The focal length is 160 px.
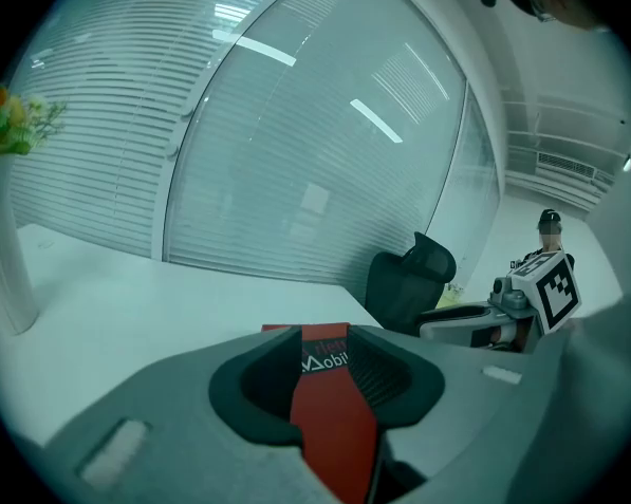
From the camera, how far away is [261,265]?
0.475m

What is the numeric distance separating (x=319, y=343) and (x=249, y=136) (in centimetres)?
46.5

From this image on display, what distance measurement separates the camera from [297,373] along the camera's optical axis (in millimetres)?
90

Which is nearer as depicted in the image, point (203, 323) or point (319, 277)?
point (203, 323)

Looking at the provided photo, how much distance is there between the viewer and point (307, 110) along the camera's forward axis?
346 mm

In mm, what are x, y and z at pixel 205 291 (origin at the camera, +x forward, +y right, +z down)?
(320, -251, 89)

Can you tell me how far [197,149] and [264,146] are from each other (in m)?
0.165

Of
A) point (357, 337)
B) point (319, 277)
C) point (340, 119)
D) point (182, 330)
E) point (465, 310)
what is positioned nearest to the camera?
point (357, 337)

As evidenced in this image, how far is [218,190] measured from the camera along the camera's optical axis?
350 millimetres

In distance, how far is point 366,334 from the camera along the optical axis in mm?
79

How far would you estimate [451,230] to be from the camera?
0.909 meters

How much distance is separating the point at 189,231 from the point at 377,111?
2.235 ft

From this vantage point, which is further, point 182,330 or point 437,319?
point 182,330

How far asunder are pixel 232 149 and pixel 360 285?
0.684 m

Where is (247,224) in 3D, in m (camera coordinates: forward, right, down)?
(0.415, -0.184, -0.075)

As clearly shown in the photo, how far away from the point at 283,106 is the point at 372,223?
48.3cm

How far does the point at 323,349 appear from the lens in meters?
0.210

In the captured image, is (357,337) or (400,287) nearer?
(357,337)

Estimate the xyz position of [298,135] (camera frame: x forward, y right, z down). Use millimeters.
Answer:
(371, -47, -311)

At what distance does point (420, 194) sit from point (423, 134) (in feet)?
0.898

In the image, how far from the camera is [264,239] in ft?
1.478

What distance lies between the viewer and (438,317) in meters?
0.170

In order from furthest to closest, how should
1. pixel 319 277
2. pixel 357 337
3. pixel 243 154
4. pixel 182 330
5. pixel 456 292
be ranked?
pixel 456 292 → pixel 319 277 → pixel 243 154 → pixel 182 330 → pixel 357 337
